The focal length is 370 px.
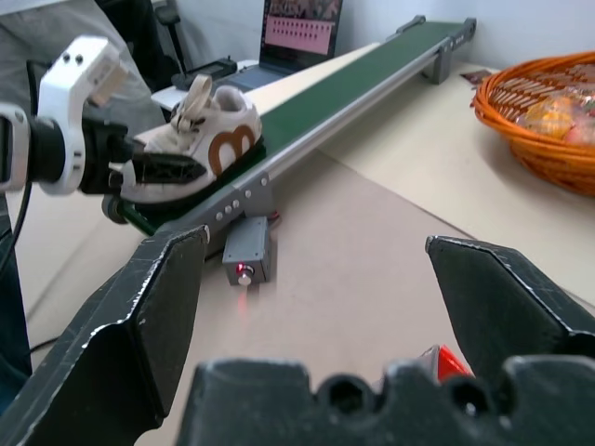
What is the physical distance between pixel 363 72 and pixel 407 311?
36.9 centimetres

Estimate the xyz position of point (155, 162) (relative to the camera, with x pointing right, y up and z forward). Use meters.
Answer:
(-0.112, 0.048, 0.298)

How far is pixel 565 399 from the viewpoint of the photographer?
0.049 metres

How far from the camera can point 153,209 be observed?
0.323 metres

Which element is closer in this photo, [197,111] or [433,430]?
[433,430]

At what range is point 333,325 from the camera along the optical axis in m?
0.294

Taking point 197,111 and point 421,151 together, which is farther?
point 421,151

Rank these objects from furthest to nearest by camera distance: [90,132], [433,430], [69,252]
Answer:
[69,252] > [90,132] > [433,430]

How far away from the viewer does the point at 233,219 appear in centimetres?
35.8

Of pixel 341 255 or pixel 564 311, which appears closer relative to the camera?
pixel 564 311

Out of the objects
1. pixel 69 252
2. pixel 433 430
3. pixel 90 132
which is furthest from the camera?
pixel 69 252

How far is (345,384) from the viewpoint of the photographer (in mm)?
51

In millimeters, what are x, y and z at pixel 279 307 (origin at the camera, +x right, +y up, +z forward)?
(-12, -73, 314)

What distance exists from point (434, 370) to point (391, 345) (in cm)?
11.3

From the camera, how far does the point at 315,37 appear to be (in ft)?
2.957

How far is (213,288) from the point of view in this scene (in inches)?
13.34

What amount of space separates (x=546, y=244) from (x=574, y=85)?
0.926ft

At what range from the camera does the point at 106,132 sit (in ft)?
0.933

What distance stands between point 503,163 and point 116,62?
0.409m

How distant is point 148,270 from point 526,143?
38.7cm

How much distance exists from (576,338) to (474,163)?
41.9 centimetres

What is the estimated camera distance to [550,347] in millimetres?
61

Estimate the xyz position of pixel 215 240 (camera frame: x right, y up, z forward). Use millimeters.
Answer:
(-75, -18, 354)
